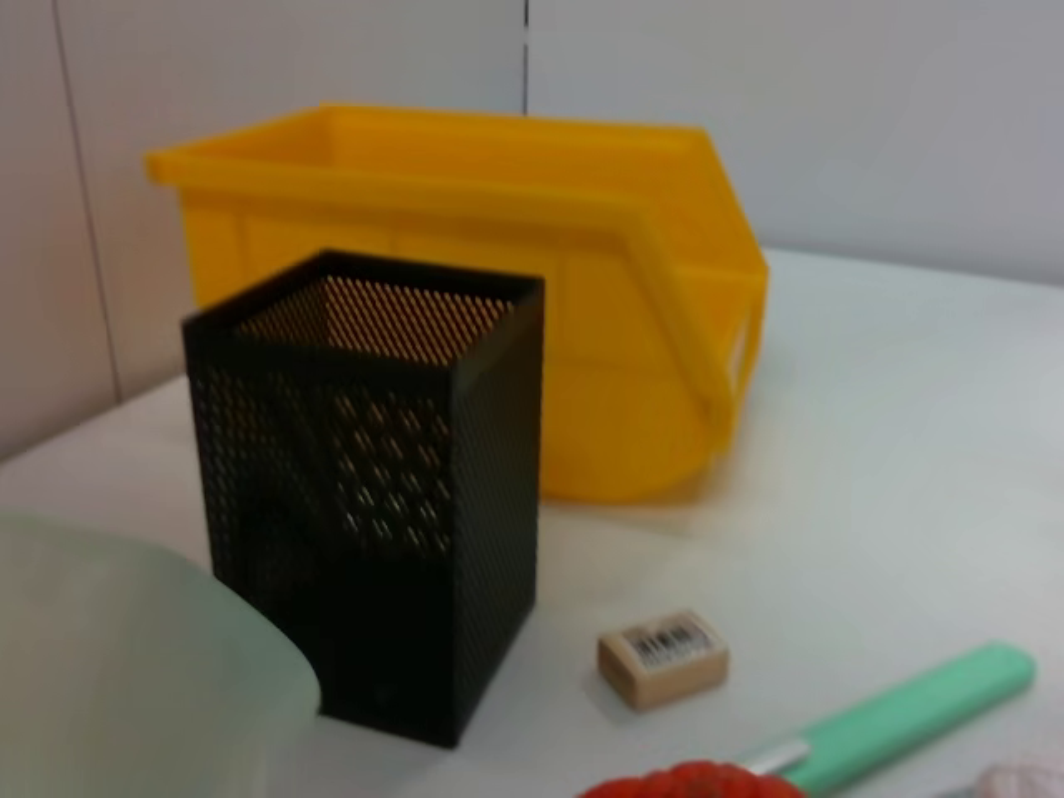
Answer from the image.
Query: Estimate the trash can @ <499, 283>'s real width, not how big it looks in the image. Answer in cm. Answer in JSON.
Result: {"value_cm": 9.6}
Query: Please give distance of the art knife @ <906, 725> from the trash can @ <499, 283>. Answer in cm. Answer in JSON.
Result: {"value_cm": 16.0}
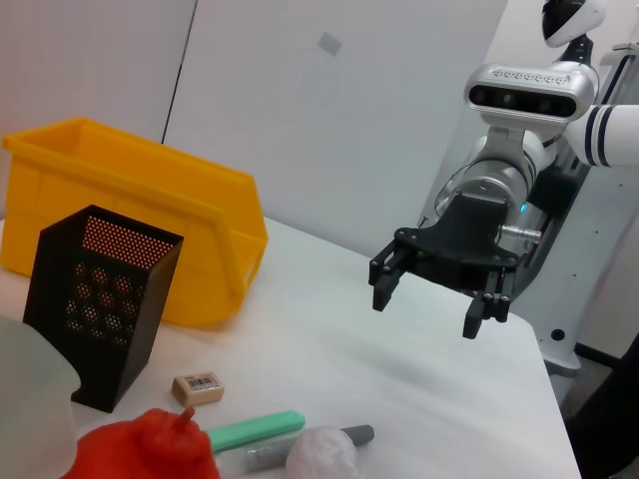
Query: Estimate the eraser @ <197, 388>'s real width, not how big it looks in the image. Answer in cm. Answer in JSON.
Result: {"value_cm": 2.3}
